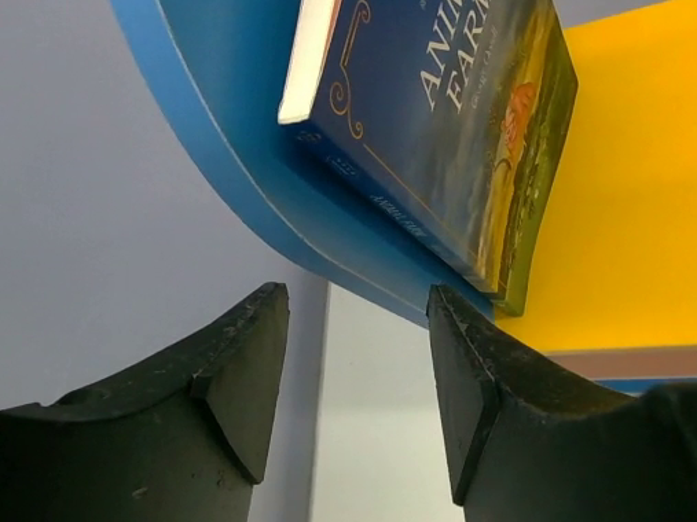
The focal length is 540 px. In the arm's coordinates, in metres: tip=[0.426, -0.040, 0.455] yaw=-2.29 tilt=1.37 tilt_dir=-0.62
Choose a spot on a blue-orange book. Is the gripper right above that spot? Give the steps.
Blue-orange book: at (430, 84)
Going straight down, the gripper lands at: (497, 386)
Error right in the picture ~ 0.026 m (as if seen from straight overhead; perspective puts the point's pixel left of the landing spot)
Error up in the picture ~ 0.063 m
Picture right, in the arm's axes = (cos(yaw), sin(yaw)) = (cos(-2.29), sin(-2.29)) = (-0.659, -0.752)
Picture up, in the arm's axes = (-sin(yaw), cos(yaw)) = (0.752, -0.659)
Move = error right * picture right + error up * picture up = 0.026 * (-0.659, -0.752) + 0.063 * (0.752, -0.659) = (0.030, -0.061) m
Target = tip + move = (0.426, -0.040) + (0.030, -0.061) = (0.456, -0.101) m
Length of the move = sqrt(0.030**2 + (-0.061)**2) = 0.068 m
Lined up (within 0.02 m)? 0.068 >= 0.02, so no
